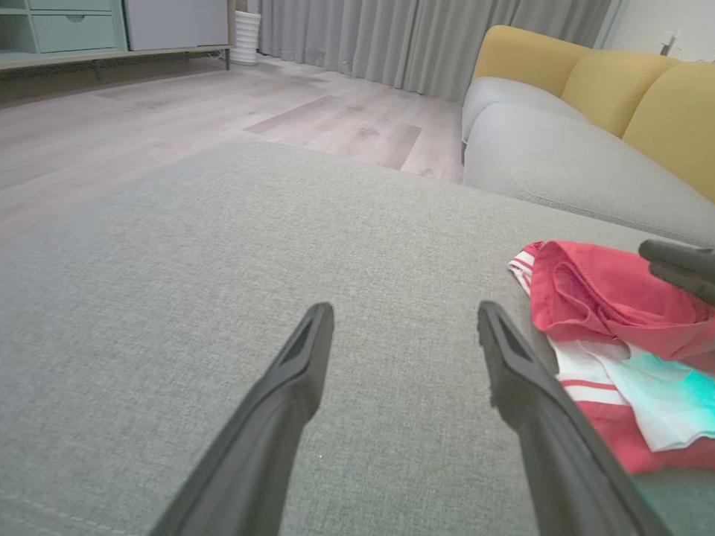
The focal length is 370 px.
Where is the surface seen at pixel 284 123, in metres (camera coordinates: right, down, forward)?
(-0.360, -0.723, 1.895)

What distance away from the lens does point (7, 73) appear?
5.993 ft

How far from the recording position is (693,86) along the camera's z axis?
1020mm

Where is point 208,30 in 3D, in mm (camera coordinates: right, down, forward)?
(-928, -1491, 2413)

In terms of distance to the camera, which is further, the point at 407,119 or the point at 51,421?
the point at 407,119

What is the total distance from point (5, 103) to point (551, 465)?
2186 millimetres

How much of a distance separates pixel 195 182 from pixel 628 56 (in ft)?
6.838

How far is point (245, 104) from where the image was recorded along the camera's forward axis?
2068mm

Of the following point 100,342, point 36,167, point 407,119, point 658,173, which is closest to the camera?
point 100,342

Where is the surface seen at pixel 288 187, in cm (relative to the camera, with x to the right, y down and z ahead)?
(-6.9, -8.3, 38.8)

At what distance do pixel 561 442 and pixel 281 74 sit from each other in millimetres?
3383

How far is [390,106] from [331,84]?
24.57 inches

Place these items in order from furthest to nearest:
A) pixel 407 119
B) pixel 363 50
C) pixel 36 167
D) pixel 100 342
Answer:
1. pixel 363 50
2. pixel 407 119
3. pixel 36 167
4. pixel 100 342

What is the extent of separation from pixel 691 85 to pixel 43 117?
229.7cm

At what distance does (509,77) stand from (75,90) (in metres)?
2.515

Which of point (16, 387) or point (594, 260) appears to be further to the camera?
point (594, 260)

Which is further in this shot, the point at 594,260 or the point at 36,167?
the point at 36,167

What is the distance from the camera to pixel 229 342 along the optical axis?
0.713ft

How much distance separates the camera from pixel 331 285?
0.260 meters

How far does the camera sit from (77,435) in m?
0.177

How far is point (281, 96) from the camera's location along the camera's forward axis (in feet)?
7.767

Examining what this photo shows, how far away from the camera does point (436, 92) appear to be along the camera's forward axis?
3.454 meters

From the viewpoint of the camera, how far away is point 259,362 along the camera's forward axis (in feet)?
0.686
